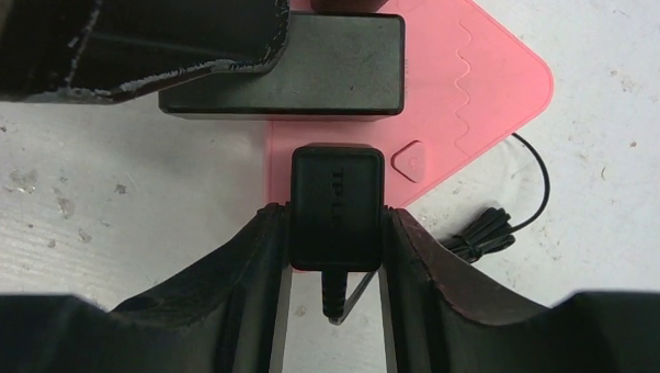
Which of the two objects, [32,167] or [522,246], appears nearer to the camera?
[32,167]

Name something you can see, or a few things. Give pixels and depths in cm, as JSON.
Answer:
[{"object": "larger black adapter block", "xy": [321, 63], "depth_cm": 13.3}, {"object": "pink triangular socket", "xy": [474, 68], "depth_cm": 18.1}, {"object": "small black TP-LINK plug", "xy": [336, 187], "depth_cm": 13.1}]

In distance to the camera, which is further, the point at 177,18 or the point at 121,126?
the point at 121,126

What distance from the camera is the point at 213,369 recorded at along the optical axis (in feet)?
0.197

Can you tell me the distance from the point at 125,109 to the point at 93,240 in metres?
0.053

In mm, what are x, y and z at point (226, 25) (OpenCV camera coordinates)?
(-22, -34, 99)

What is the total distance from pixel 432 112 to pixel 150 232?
4.80 inches

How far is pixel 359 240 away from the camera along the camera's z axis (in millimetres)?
132

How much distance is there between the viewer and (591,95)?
0.264 m

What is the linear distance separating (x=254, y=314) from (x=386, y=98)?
0.075 metres

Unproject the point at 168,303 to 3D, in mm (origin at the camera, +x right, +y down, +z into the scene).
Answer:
(-24, 18, 74)

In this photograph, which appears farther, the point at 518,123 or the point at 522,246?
the point at 522,246

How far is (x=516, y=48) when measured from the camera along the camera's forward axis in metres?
0.183

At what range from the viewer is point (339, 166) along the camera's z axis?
5.16 inches

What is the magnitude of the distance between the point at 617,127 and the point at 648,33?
2.42 inches

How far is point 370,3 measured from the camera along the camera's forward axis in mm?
147

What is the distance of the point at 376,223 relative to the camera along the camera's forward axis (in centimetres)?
13.2

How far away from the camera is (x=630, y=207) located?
284mm
